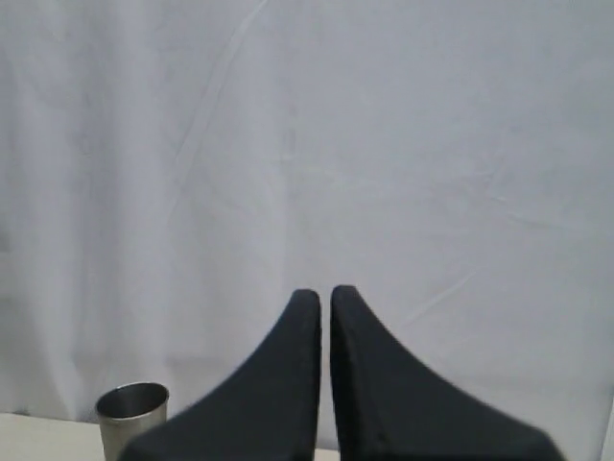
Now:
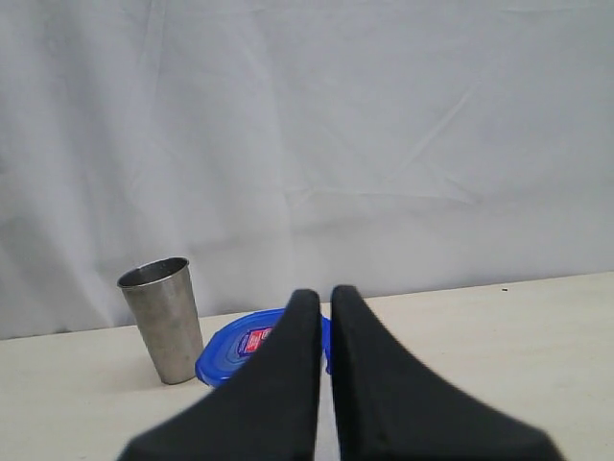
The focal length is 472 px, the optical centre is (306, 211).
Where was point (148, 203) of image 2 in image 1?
[140, 307]
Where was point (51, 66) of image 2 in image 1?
[78, 163]
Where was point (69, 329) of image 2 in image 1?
[29, 413]
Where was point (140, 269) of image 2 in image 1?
[119, 389]
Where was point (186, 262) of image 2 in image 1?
[166, 394]
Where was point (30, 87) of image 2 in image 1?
[52, 177]
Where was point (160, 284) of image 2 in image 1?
[138, 421]
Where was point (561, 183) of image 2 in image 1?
[540, 379]
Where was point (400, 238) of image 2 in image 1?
hidden
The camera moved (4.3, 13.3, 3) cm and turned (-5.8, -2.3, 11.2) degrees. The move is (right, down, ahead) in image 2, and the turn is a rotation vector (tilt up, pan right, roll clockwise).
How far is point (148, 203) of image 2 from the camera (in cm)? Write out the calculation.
Same point in image 1: (140, 307)
Lens distortion: small
Corrected for the turn = (140, 307) rotated by (5.8, 2.3, -11.2) degrees = (180, 285)
Disparity in y = 285 − 203 = 82 px
Pixels from centre = 285 − 211 = 74 px
Depth = (focal length × move down − pixels from centre × move ahead) ÷ disparity = (472 × 13.3 − 74 × 3) ÷ 82 = (6277.6 − 222) ÷ 82 = 6055.6 ÷ 82 = 73.8 cm
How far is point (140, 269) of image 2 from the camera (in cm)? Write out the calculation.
Same point in image 1: (119, 389)
Lens distortion: small
Corrected for the turn = (119, 389) rotated by (5.8, 2.3, -11.2) degrees = (178, 364)
Disparity in y = 364 − 269 = 95 px
Pixels from centre = 364 − 211 = 153 px
Depth = (focal length × move down − pixels from centre × move ahead) ÷ disparity = (472 × 13.3 − 153 × 3) ÷ 95 = (6277.6 − 459) ÷ 95 = 5818.6 ÷ 95 = 61.2 cm
